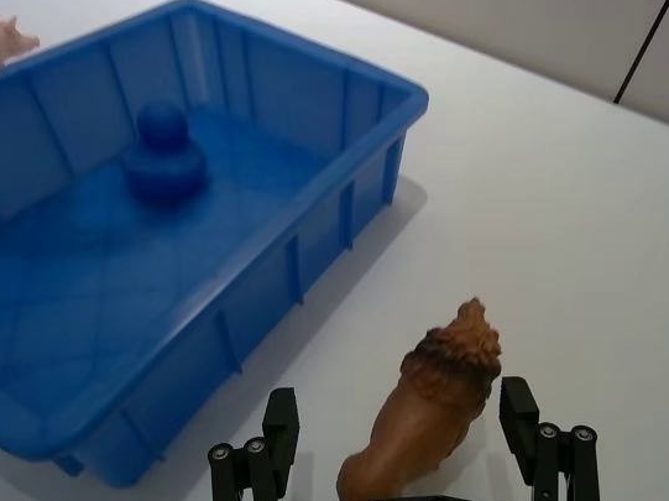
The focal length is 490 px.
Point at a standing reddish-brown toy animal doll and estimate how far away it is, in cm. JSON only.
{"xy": [427, 395], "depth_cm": 17.0}
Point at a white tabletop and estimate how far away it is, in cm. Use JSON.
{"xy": [609, 223], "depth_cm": 32.4}
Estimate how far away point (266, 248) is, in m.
0.18
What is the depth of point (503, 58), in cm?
46.6
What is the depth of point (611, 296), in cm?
28.3
